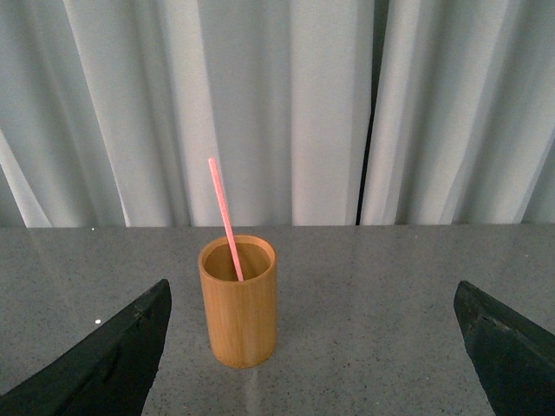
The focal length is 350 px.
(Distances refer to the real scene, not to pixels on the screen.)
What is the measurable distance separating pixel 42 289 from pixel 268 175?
395mm

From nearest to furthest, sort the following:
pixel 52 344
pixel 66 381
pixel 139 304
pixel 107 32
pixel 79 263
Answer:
1. pixel 66 381
2. pixel 139 304
3. pixel 52 344
4. pixel 107 32
5. pixel 79 263

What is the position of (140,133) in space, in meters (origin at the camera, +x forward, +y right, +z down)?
(0.559, -0.225, -0.129)

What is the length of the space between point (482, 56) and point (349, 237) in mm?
339

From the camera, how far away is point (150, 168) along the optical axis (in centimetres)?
59.7

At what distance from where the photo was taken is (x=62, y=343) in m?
0.42

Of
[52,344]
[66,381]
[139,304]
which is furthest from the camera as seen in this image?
[52,344]

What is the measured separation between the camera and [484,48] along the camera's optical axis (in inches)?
19.12

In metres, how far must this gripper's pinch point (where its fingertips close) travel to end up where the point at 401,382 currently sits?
0.34

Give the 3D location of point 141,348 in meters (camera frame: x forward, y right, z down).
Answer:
(0.081, -0.032, 0.032)

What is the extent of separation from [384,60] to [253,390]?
0.48 m

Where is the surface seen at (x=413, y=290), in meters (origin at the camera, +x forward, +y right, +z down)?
(0.497, 0.195, 0.113)

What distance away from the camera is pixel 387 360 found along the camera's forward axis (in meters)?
0.40

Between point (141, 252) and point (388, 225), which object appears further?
point (388, 225)

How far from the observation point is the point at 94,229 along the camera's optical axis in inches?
25.15

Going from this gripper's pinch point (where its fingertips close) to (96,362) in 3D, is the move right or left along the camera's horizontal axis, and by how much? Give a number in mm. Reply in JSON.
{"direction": "left", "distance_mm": 43}

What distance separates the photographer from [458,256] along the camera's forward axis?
22.31 inches

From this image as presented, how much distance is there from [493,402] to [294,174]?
53.3 cm

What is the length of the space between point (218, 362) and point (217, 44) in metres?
0.42

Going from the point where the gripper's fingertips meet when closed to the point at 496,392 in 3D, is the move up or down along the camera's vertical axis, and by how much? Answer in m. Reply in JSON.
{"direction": "down", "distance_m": 0.021}

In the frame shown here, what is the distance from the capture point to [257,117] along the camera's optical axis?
0.56 meters

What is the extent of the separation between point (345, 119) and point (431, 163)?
0.19 metres

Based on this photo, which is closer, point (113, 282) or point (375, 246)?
point (113, 282)

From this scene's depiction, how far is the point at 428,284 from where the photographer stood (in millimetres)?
508

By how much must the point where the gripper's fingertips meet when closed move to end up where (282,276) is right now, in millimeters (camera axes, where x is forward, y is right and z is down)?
(426, -2, 75)

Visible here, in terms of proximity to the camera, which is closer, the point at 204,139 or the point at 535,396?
the point at 535,396

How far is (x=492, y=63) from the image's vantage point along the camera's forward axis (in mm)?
495
